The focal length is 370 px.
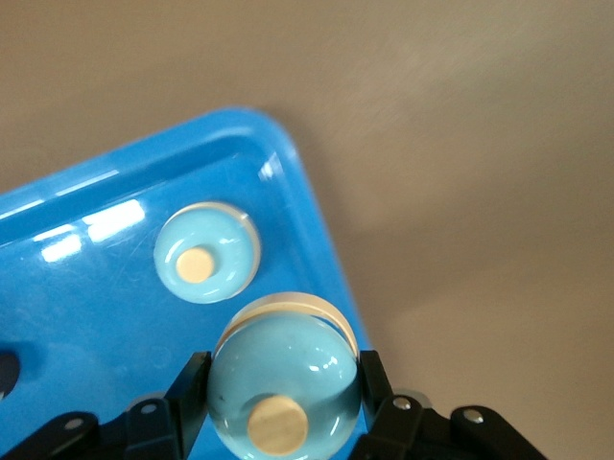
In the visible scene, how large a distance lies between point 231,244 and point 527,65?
21.6cm

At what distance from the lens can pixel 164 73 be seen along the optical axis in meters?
0.23

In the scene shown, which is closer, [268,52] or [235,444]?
[235,444]

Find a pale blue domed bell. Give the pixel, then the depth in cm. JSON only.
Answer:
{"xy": [285, 377], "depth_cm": 12.0}

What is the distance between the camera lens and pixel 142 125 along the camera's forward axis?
0.764 feet

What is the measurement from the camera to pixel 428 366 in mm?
265

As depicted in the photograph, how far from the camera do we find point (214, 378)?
5.08 inches

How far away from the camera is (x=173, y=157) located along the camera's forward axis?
20.8 cm

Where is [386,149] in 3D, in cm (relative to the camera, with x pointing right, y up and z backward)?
(4.9, 5.3, -23.9)

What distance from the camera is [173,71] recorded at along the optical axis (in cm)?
22.8

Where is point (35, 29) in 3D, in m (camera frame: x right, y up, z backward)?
(-0.165, 0.122, -0.222)

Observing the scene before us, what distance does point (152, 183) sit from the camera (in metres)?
0.23

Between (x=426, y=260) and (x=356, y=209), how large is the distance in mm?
60

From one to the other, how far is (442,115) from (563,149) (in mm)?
85

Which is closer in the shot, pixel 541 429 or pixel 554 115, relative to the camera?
pixel 554 115

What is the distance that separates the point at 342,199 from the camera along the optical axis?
24.3cm

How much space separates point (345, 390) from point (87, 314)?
0.20 m

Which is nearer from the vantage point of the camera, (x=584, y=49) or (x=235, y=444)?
(x=235, y=444)
